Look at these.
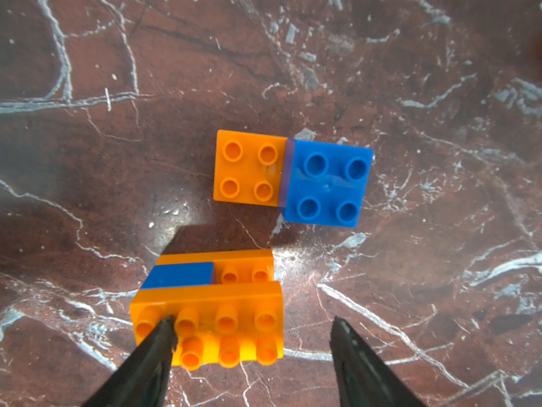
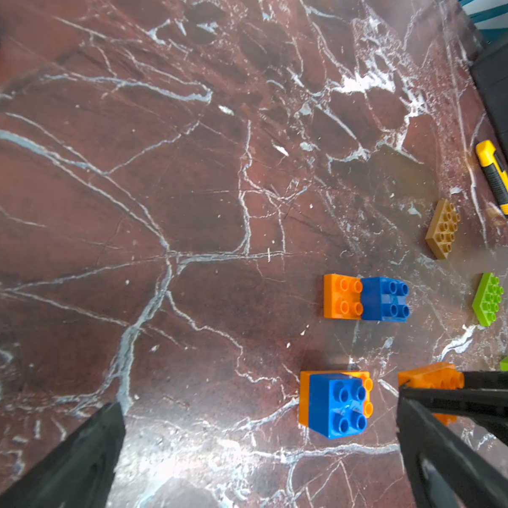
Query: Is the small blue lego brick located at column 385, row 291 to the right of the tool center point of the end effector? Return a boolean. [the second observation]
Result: True
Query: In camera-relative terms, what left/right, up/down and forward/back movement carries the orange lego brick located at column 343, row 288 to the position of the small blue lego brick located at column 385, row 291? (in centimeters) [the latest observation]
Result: 3.2cm to the right; 0.2cm down; 0.1cm back.
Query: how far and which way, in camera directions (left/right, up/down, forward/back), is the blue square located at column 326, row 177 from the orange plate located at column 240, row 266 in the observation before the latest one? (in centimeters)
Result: 3.6cm to the right; 4.1cm up; 2.9cm back.
